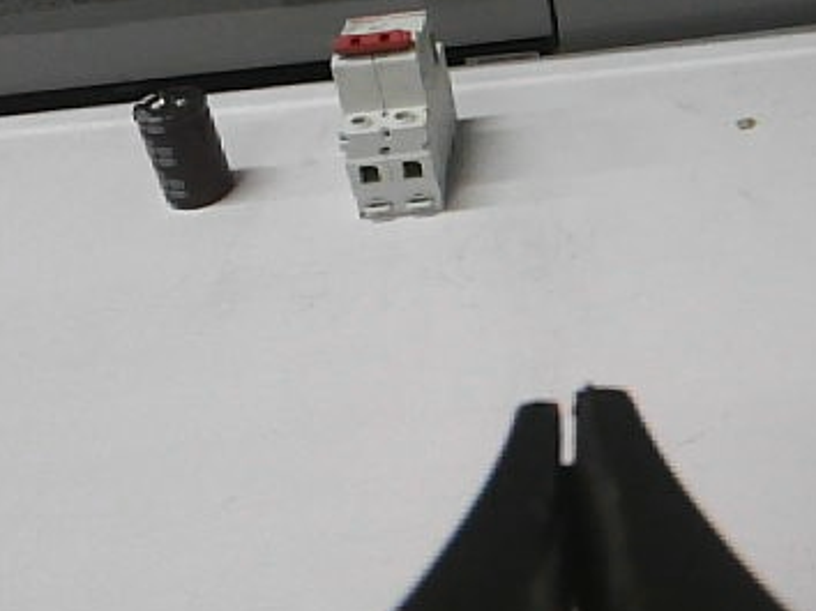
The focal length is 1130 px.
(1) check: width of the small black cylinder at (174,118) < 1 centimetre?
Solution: no
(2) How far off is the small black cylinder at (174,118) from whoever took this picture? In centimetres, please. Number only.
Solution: 47.8
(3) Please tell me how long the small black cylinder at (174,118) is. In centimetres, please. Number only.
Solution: 5.2
